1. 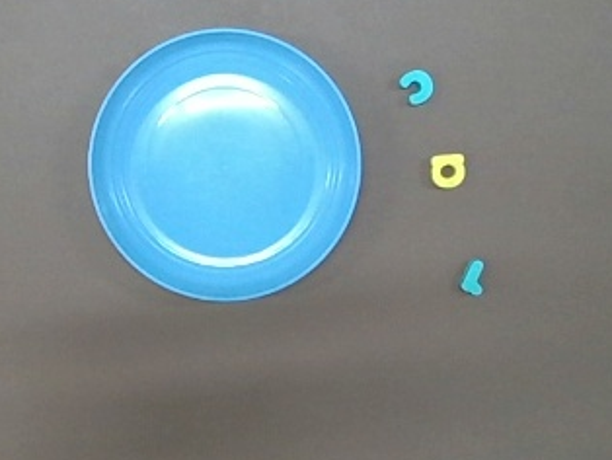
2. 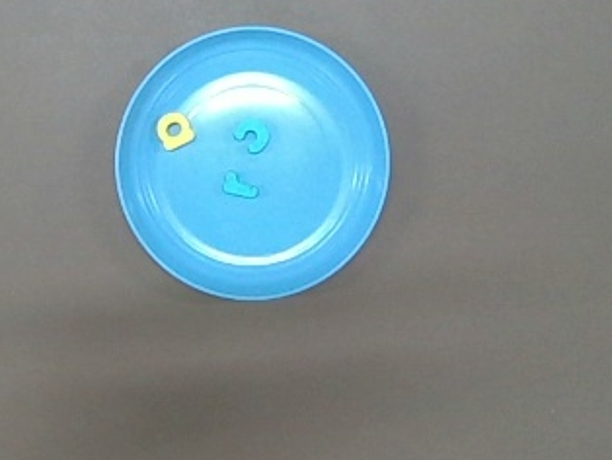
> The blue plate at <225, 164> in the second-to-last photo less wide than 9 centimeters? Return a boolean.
false
